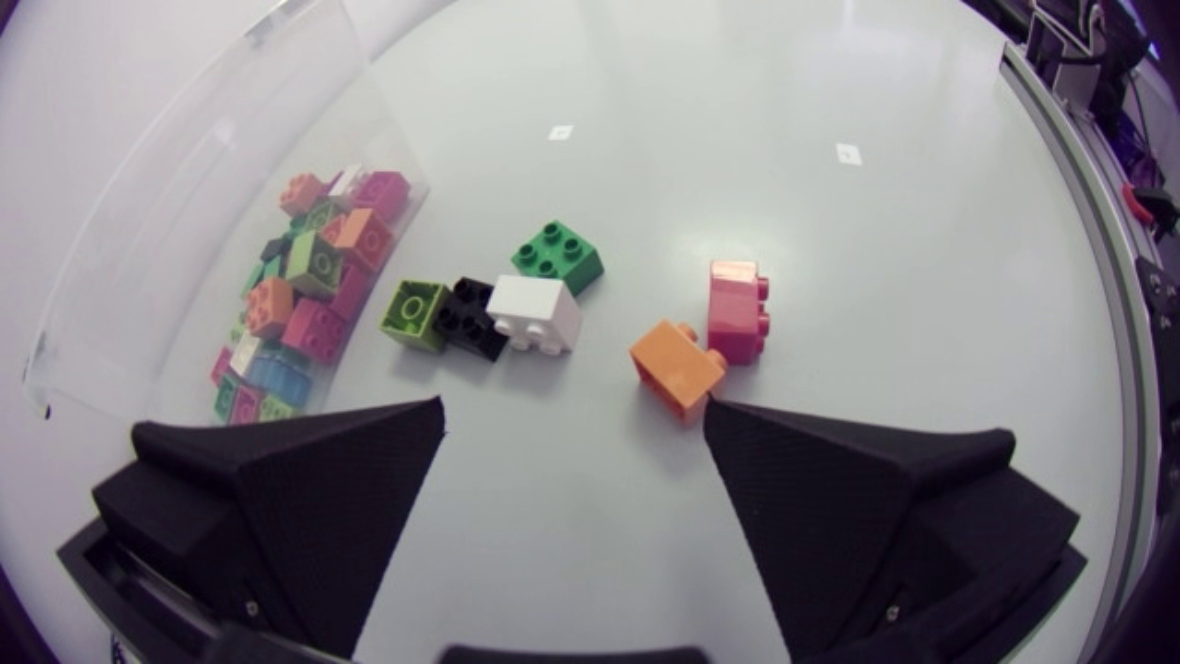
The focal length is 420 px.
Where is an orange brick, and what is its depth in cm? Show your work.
Position in the image: (677, 364)
Edge pixels: (655, 390), (698, 347)
Apparent size = √((698 - 655)² + (390 - 347)²) = 61 px
Physical size ≈ 2.2 cm
Distance = focal length · physical size / apparent size = 420 · 2.2 / 61 = 15.1 cm
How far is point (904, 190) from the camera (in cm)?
18.0
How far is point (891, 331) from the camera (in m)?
0.15
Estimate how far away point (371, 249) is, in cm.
24.8
